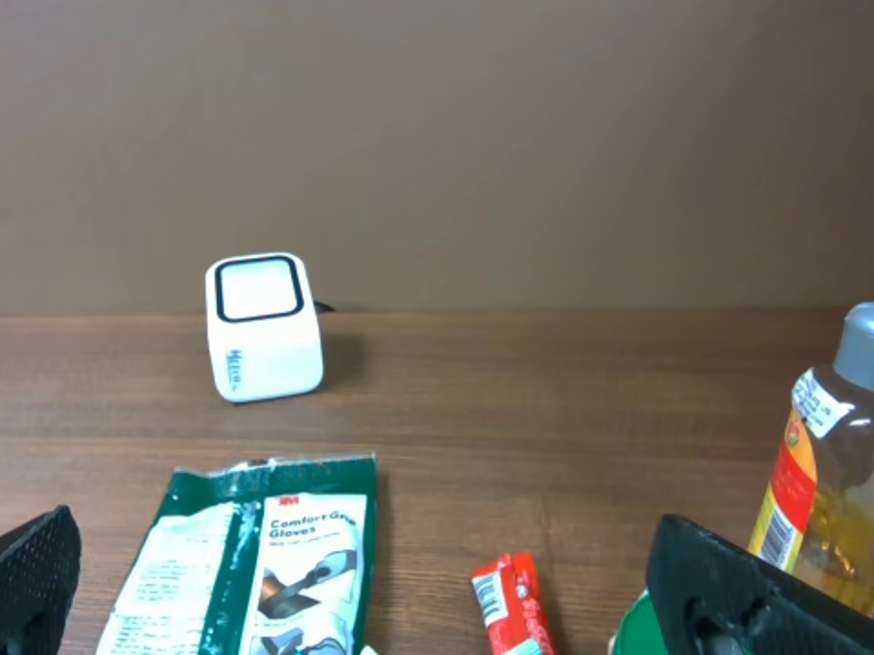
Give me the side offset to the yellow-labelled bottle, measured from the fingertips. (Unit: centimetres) 18.2 right
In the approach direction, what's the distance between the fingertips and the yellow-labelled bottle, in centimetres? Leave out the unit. 10.8
